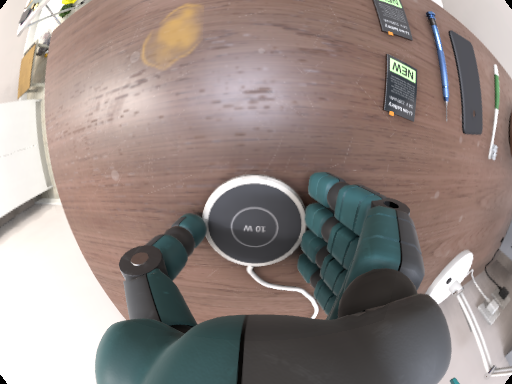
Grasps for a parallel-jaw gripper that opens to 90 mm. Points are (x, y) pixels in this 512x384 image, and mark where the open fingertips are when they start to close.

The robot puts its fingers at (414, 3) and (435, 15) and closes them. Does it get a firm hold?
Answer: No

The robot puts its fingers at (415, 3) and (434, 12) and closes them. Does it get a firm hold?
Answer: No

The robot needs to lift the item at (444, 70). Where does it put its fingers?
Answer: [[429, 59], [448, 65]]

